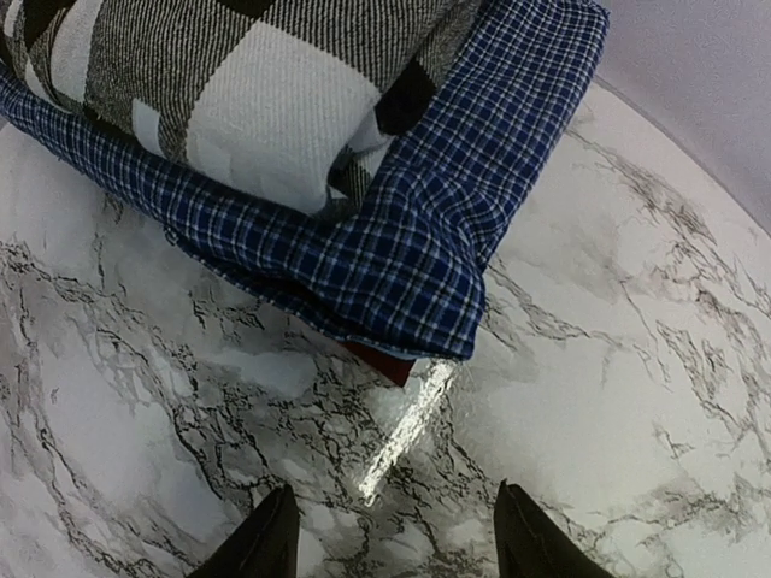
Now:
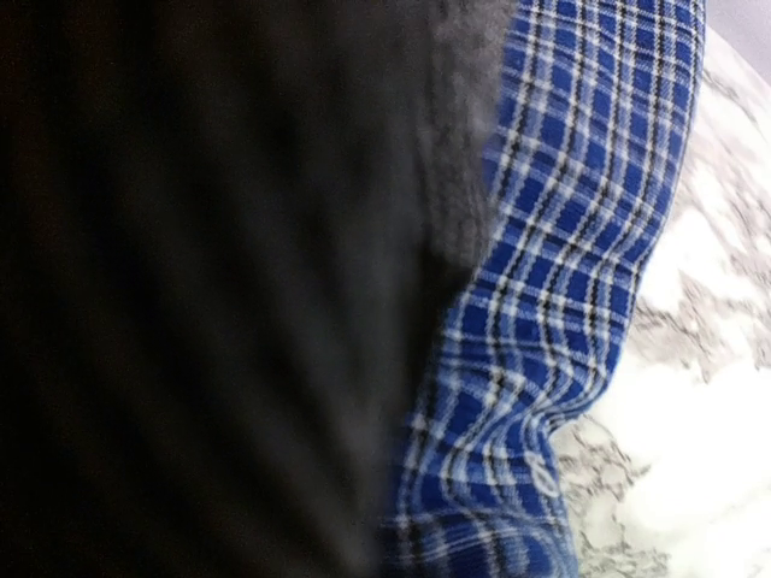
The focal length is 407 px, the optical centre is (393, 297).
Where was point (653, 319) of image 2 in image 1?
[716, 504]
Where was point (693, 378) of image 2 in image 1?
[730, 539]
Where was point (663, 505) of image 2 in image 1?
out of view
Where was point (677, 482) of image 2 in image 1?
out of view
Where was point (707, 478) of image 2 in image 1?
out of view
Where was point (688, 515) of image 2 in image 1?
out of view
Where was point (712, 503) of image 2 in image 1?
out of view
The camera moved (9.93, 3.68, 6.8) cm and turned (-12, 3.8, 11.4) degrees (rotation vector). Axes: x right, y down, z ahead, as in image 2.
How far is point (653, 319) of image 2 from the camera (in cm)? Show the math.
In image 1: (716, 504)
Lens distortion: too large to triangulate
Depth by eye ≈ 12.5 cm
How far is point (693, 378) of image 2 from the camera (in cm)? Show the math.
In image 1: (730, 539)
Lens distortion: too large to triangulate
Depth by eye ≈ 12.6 cm
